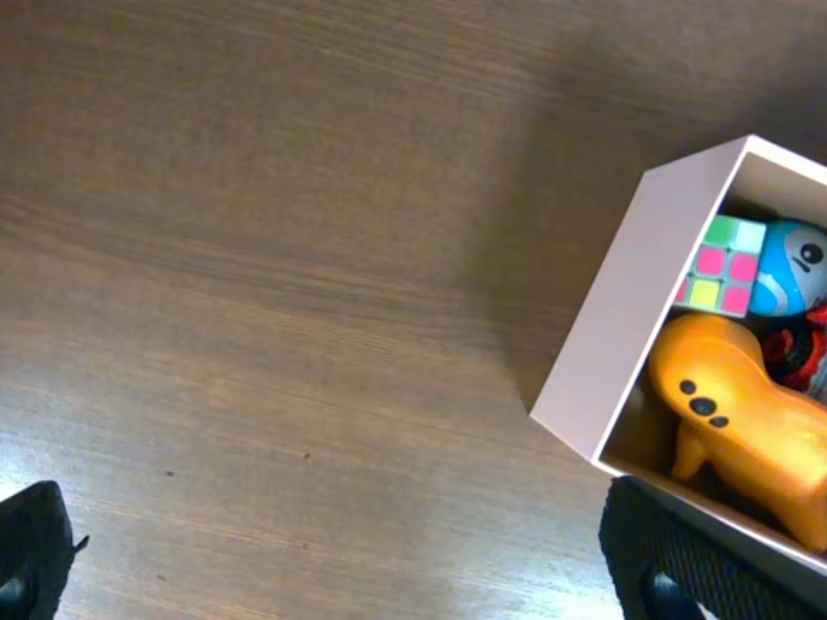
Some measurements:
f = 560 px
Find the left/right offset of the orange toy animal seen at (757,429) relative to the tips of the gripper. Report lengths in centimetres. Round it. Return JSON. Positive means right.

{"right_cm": 24}

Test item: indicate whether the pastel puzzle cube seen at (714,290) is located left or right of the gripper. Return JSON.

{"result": "right"}

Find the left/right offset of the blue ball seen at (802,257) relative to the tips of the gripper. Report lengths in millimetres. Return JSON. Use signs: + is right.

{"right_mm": 269}

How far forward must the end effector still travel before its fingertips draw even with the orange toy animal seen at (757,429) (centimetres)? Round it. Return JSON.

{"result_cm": 19}

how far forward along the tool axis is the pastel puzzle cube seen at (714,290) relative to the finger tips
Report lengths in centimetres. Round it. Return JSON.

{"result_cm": 23}

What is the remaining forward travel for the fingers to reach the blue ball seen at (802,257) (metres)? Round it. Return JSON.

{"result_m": 0.24}

